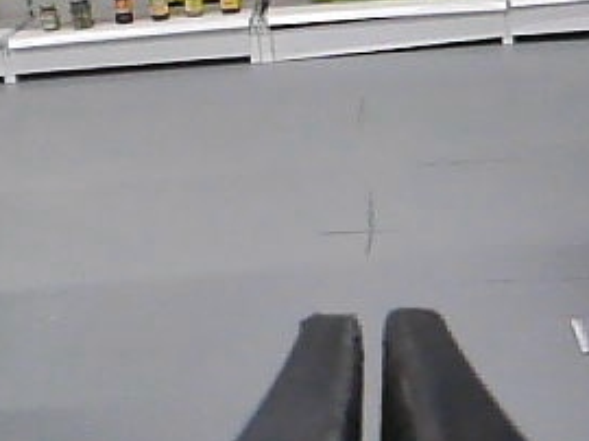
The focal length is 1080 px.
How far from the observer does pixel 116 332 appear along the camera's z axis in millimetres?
2164

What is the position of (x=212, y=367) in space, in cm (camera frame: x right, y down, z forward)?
(-14.8, 26.5, 200.6)

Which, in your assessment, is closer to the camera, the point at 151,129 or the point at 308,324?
the point at 308,324

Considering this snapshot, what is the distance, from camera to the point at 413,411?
0.314 feet

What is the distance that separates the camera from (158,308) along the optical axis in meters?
2.241

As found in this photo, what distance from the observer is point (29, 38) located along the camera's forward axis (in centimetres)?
397.6

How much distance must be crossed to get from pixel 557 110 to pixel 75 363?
1686 millimetres

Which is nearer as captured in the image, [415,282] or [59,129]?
[415,282]

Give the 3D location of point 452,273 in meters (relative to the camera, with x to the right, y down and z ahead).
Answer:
(0.328, 0.112, 2.248)

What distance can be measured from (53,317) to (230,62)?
74.20 inches

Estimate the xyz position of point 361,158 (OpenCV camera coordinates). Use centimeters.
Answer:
(17.9, -16.9, 293.0)

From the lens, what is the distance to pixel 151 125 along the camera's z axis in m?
3.365

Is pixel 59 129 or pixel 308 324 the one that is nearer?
pixel 308 324

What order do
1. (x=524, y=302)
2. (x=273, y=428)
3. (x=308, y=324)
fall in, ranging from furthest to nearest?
(x=524, y=302) > (x=308, y=324) > (x=273, y=428)

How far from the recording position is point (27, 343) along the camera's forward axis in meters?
2.164

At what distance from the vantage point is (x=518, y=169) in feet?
8.979

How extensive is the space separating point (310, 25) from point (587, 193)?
159.2 centimetres

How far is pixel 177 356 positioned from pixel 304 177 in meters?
0.890

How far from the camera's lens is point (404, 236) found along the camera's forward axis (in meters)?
2.438

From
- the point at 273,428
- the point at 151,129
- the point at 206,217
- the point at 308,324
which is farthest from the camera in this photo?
the point at 151,129

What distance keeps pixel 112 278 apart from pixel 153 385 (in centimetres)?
47.1

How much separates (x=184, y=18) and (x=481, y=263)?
2.067 m

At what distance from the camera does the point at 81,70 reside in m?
4.021
